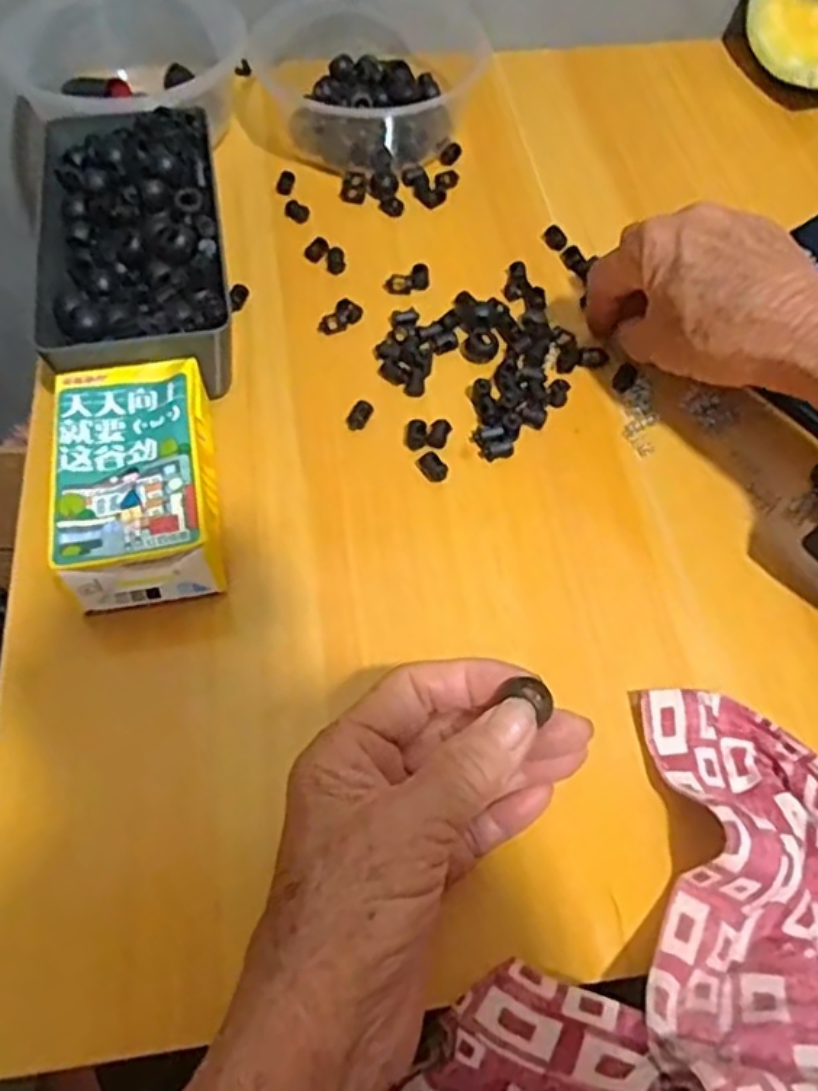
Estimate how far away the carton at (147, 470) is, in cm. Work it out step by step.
Endpoints: (136, 364), (136, 607)
Physical span ≈ 10.8 cm
Span in the image = 607 - 364 = 243 px
Focal length ≈ 830 px
Depth = focal length × physical span / span in the image = 830 × 10.8 / 243 = 36.9 cm
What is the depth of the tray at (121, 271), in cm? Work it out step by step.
Endpoints: (132, 115), (132, 365)
Physical span ≈ 13.1 cm
Span in the image = 365 - 115 = 250 px
Depth = focal length × physical span / span in the image = 830 × 13.1 / 250 = 43.5 cm
